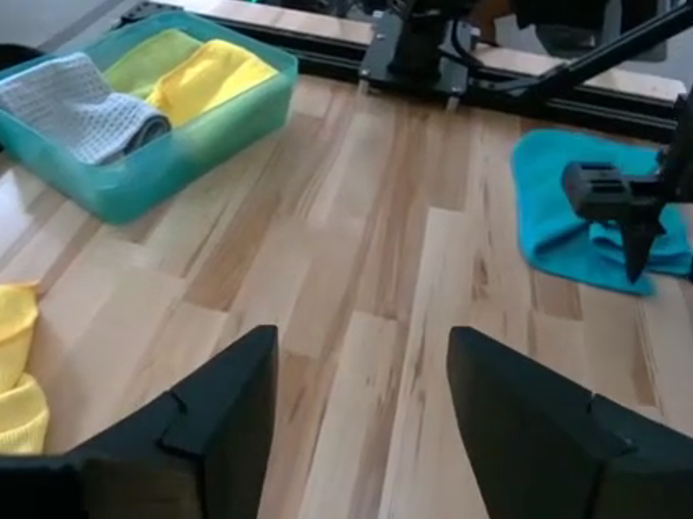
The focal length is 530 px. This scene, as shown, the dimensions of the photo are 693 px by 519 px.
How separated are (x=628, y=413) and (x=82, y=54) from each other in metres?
0.568

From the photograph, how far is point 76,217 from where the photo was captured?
0.443m

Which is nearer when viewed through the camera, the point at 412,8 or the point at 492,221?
the point at 492,221

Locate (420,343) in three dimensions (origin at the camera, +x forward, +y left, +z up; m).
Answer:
(0.391, -0.054, -0.062)

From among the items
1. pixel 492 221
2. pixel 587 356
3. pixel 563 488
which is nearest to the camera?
pixel 563 488

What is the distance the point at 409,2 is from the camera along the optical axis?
1.902ft

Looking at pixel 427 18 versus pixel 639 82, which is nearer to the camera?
pixel 427 18

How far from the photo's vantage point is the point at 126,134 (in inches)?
17.76

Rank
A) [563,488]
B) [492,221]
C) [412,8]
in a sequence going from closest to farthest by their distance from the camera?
1. [563,488]
2. [492,221]
3. [412,8]

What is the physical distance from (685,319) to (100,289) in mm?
464

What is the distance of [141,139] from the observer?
0.453 meters

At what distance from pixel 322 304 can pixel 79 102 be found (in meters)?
0.308

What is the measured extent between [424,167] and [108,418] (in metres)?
0.373

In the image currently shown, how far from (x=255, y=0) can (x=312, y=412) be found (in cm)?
193.3

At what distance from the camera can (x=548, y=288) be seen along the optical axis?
44.4cm

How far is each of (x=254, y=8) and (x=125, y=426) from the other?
2.695 ft

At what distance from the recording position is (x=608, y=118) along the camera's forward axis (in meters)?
0.624

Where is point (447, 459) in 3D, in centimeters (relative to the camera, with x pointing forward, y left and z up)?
(33.3, -6.3, -12.5)

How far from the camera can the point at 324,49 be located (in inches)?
27.37

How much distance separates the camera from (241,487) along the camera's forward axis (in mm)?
76

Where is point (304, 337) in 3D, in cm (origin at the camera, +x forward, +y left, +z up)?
(38.5, 3.1, -5.7)

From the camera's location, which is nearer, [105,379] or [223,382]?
[223,382]

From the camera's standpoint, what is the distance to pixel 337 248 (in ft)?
1.479
